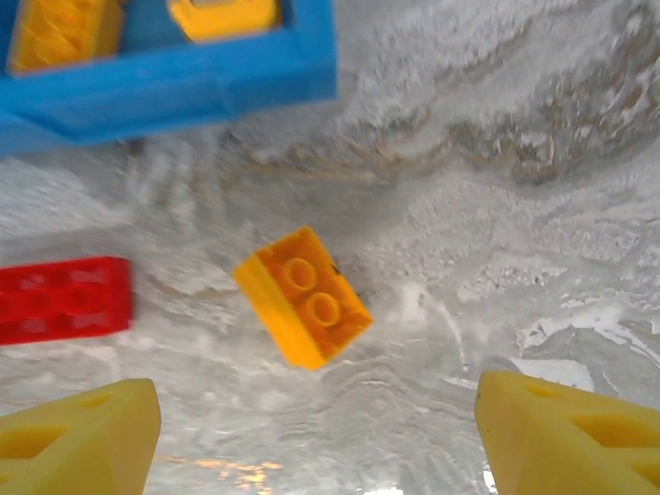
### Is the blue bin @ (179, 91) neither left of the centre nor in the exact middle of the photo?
No

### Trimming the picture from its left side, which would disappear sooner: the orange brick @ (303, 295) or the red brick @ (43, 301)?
The red brick

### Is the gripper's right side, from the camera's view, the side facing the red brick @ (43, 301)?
No

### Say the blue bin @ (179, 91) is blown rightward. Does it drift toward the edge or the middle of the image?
The middle

